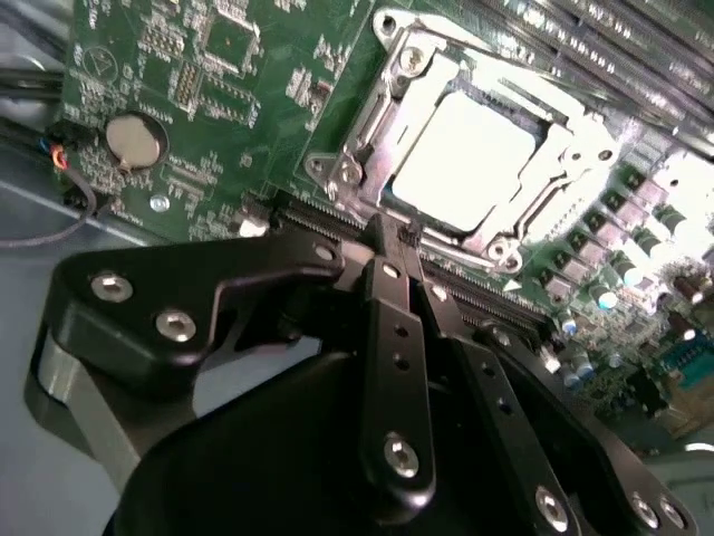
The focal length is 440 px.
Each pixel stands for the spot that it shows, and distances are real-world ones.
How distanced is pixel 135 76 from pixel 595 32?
0.158m

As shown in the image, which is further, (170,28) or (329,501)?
(170,28)

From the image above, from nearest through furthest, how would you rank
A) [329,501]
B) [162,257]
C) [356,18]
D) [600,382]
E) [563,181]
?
1. [329,501]
2. [162,257]
3. [356,18]
4. [563,181]
5. [600,382]

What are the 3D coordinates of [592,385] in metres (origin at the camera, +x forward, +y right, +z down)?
(0.235, 0.127, 0.064)

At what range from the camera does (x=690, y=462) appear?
190mm

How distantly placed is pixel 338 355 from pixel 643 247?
0.158m

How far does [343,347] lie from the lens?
103 mm

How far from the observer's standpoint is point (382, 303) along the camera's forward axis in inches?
3.89

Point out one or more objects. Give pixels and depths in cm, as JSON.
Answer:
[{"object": "cpu cover", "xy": [524, 218], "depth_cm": 17.6}]

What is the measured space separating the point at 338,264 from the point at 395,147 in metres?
0.069

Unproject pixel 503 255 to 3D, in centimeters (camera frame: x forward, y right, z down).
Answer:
(18.4, 6.2, -0.4)

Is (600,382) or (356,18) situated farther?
(600,382)

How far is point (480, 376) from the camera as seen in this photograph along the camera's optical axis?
8.9 centimetres

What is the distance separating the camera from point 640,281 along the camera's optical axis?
0.196m

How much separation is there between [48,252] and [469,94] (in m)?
0.164

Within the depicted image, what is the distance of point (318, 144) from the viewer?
6.65 inches

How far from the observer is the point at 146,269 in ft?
0.254

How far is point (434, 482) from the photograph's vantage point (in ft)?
0.203
